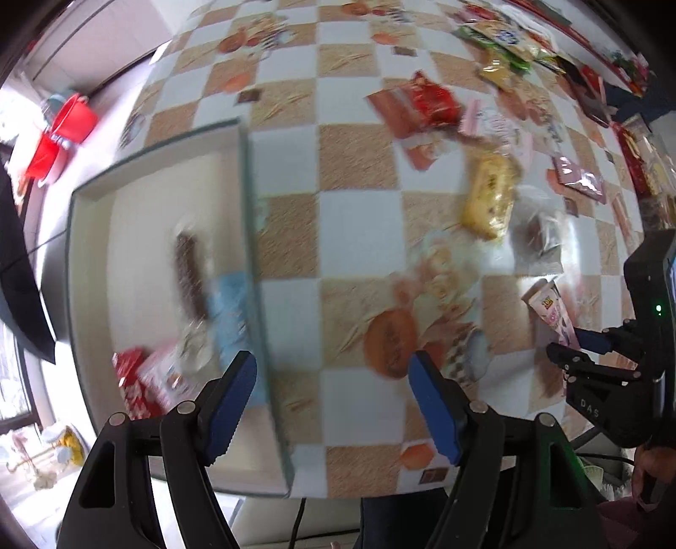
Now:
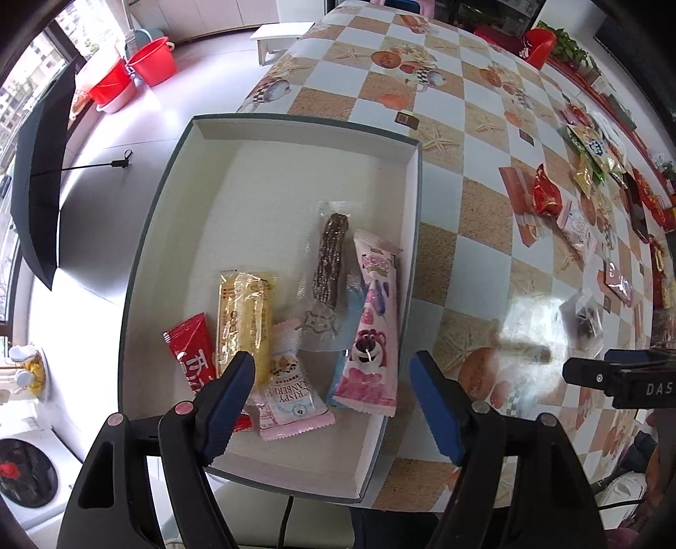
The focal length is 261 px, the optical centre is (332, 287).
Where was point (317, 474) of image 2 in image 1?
[257, 470]
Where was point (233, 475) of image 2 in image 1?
hidden
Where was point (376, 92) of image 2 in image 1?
[219, 83]
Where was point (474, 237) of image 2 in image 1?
[342, 186]
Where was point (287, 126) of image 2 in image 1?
[134, 165]
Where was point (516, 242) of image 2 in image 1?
[405, 171]
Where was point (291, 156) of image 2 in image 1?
[149, 188]
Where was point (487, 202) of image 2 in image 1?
[354, 141]
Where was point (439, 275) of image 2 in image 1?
[305, 246]
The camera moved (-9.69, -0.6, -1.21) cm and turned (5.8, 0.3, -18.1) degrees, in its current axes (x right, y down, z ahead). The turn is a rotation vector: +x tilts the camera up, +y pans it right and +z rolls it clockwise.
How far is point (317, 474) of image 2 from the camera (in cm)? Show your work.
Same point in image 1: (257, 470)
Lens distortion: too large to triangulate
Depth by eye: about 16.5 cm
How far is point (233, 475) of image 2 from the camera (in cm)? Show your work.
Same point in image 1: hidden, so can't triangulate
Depth by eye: about 13.9 cm
